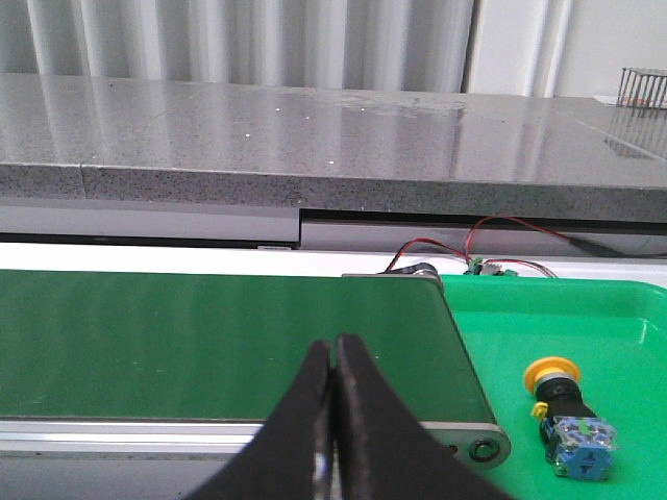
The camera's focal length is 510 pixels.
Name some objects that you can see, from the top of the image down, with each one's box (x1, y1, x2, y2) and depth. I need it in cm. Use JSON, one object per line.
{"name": "dark green board", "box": [0, 271, 494, 422], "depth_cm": 31.0}
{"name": "green tray", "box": [443, 276, 667, 500], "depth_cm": 45.8}

